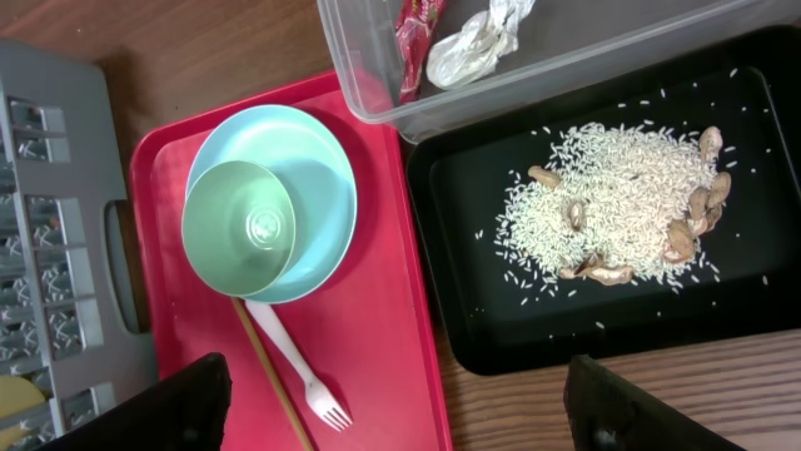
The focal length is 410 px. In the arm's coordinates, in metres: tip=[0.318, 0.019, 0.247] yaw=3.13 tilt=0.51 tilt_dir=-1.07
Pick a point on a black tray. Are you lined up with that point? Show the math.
Black tray: at (507, 336)
Where the gripper would land: (478, 269)
Offset right in the image ≈ 0.024 m
Offset up in the image ≈ -0.055 m
Image right, in the arm's axes = (cos(yaw), sin(yaw)) = (cos(3.13), sin(3.13)) = (-1.000, 0.012)
Image up, in the arm's axes = (-sin(yaw), cos(yaw)) = (-0.012, -1.000)
Move = offset right × image right + offset up × image up = 0.024 × (-1.000, 0.012) + (-0.055) × (-0.012, -1.000) = (-0.023, 0.055) m
Target = tip + move = (0.318, 0.019) + (-0.023, 0.055) = (0.295, 0.074) m
Length of the move = √((-0.023)² + 0.055²) = 0.060 m
Lined up (within 0.02 m)? 0.060 ≥ 0.02, so no
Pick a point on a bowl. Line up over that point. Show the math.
Bowl: at (238, 223)
Where the gripper would land: (478, 269)
Offset right in the image ≈ -0.234 m
Offset up in the image ≈ 0.038 m
Image right, in the arm's axes = (cos(yaw), sin(yaw)) = (cos(3.13), sin(3.13)) = (-1.000, 0.012)
Image up, in the arm's axes = (-sin(yaw), cos(yaw)) = (-0.012, -1.000)
Move = offset right × image right + offset up × image up = -0.234 × (-1.000, 0.012) + 0.038 × (-0.012, -1.000) = (0.234, -0.041) m
Target = tip + move = (0.318, 0.019) + (0.234, -0.041) = (0.552, -0.022) m
Length of the move = √(0.234² + (-0.041)²) = 0.238 m
Lined up before the move (within 0.02 m)? 0.238 ≥ 0.02, so no
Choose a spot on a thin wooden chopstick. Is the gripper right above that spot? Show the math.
Thin wooden chopstick: at (290, 412)
Where the gripper would land: (478, 269)
Offset right in the image ≈ -0.176 m
Offset up in the image ≈ -0.143 m
Image right, in the arm's axes = (cos(yaw), sin(yaw)) = (cos(3.13), sin(3.13)) = (-1.000, 0.012)
Image up, in the arm's axes = (-sin(yaw), cos(yaw)) = (-0.012, -1.000)
Move = offset right × image right + offset up × image up = -0.176 × (-1.000, 0.012) + (-0.143) × (-0.012, -1.000) = (0.178, 0.141) m
Target = tip + move = (0.318, 0.019) + (0.178, 0.141) = (0.496, 0.160) m
Length of the move = √(0.178² + 0.141²) = 0.227 m
Lined up (within 0.02 m)? 0.227 ≥ 0.02, so no
